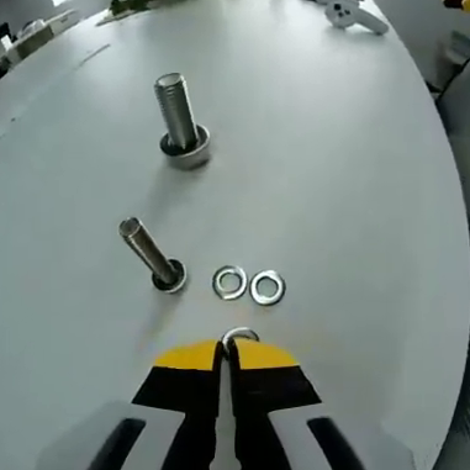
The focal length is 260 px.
Tell me if the washer at (269, 275) is wider than 0.78 cm.
Answer: yes
